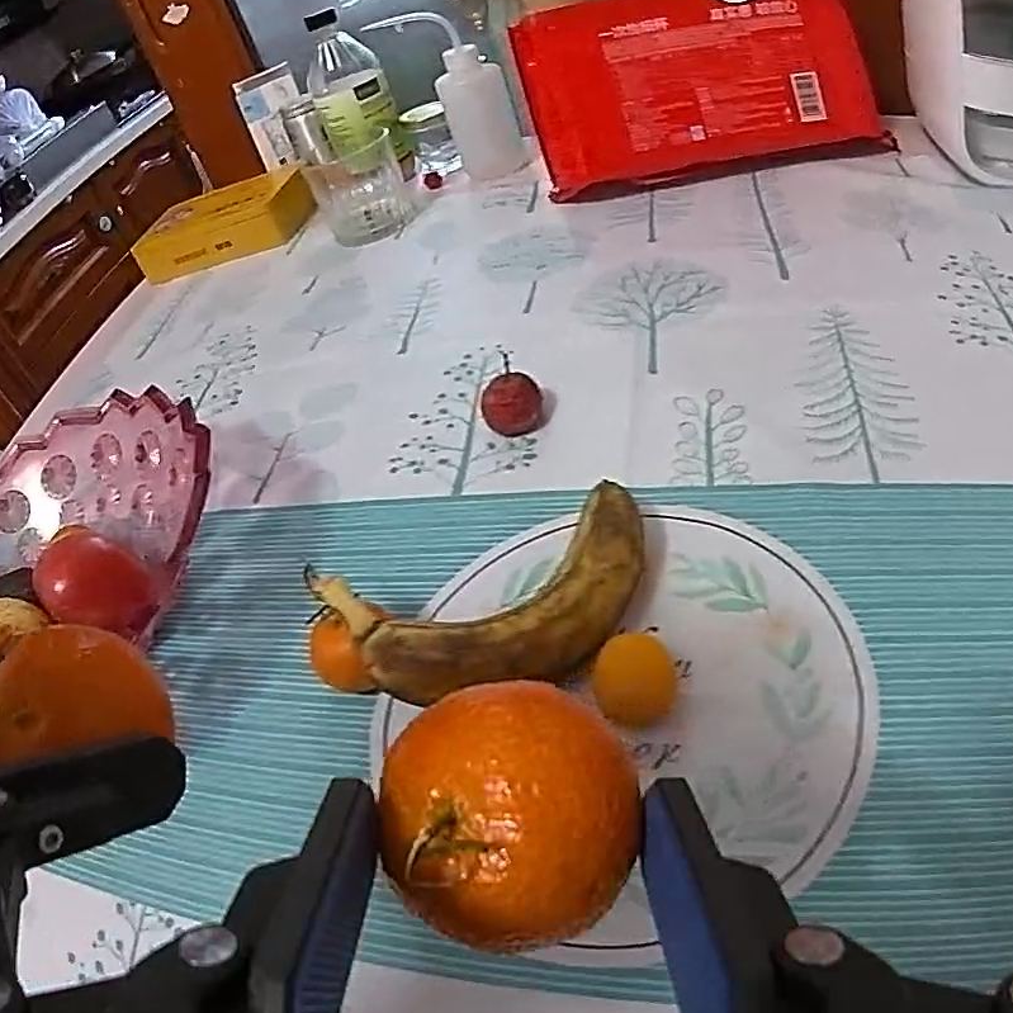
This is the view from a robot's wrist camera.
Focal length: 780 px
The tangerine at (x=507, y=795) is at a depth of 11 cm.
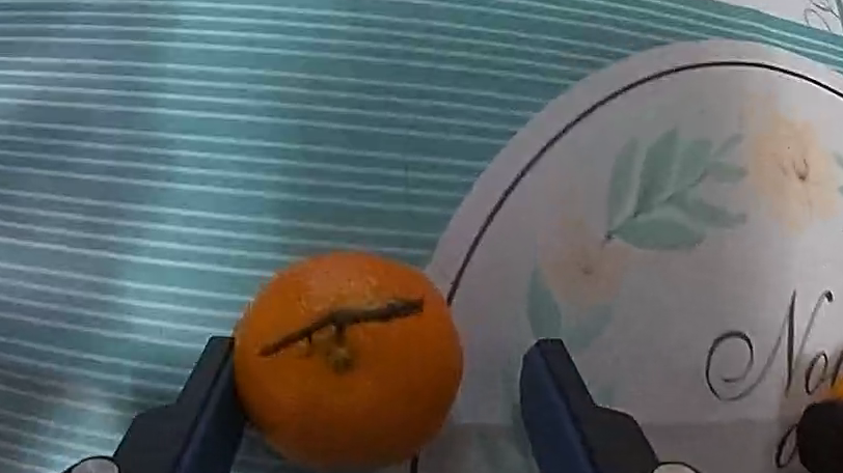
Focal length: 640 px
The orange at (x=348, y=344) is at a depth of 10 cm.
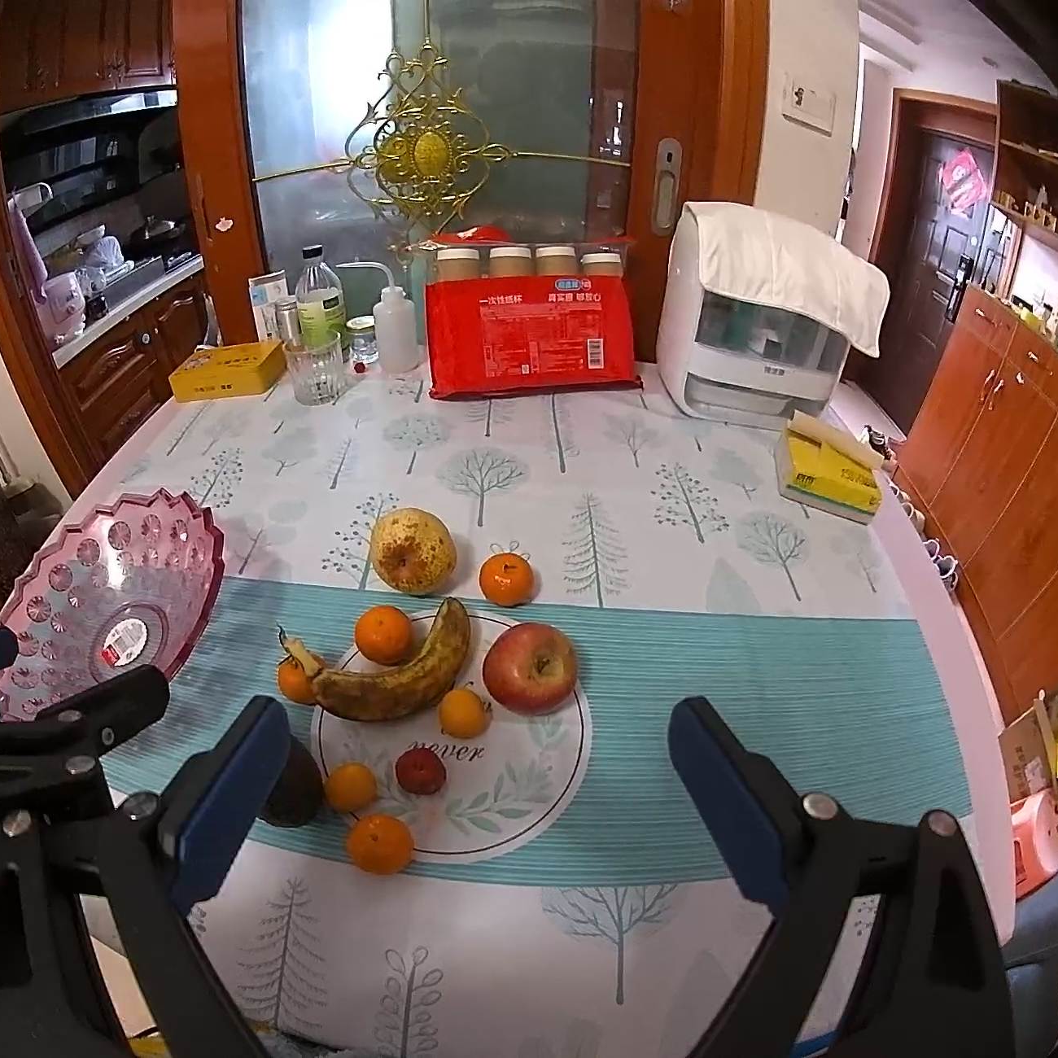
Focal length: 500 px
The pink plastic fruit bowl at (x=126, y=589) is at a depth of 41 cm.
